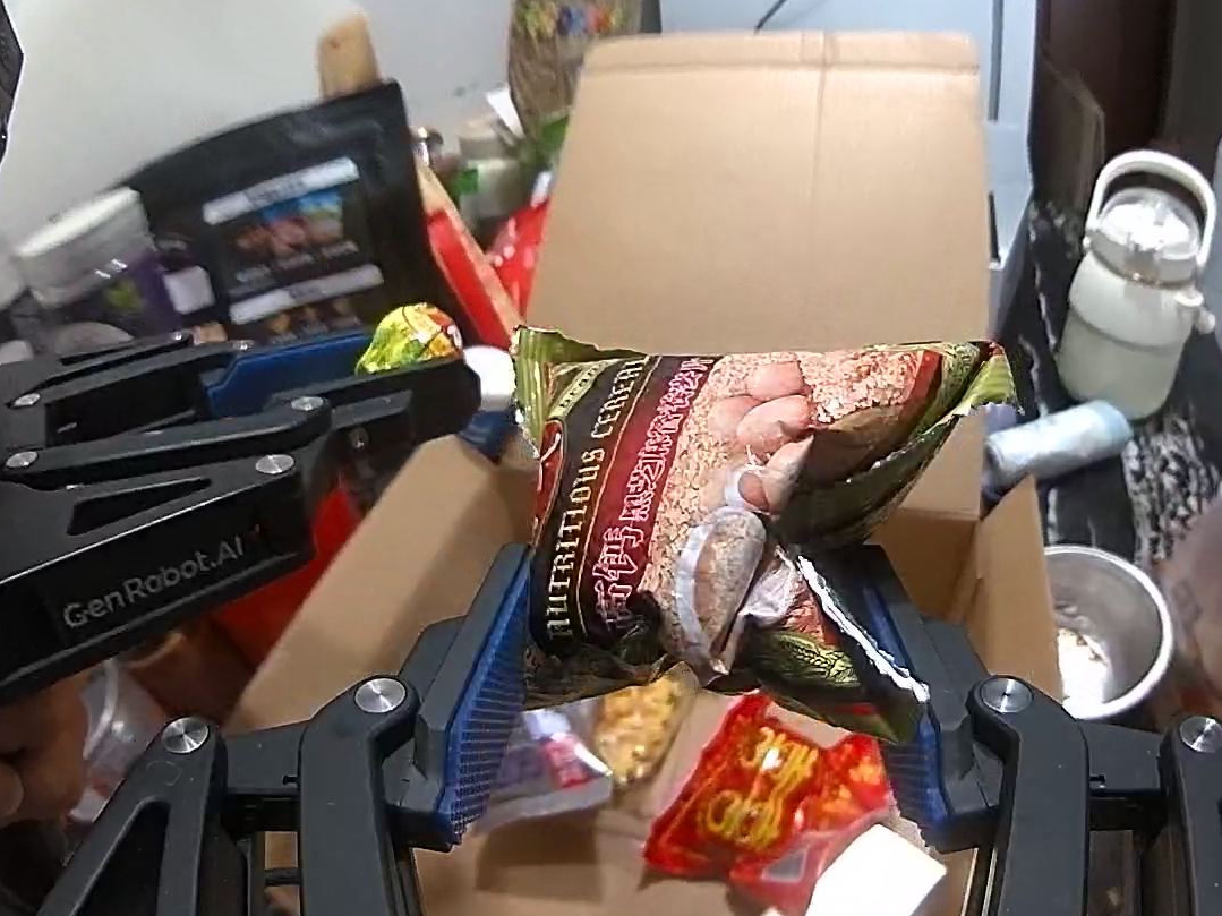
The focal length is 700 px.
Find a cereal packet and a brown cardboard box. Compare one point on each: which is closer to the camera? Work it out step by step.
Cereal packet: at (692, 481), depth ≈ 9.1 cm
Brown cardboard box: at (749, 190), depth ≈ 34.0 cm
Depths: 9.1 < 34.0
Answer: cereal packet
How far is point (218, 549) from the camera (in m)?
0.087
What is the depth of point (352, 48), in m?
0.285
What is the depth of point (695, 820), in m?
0.241
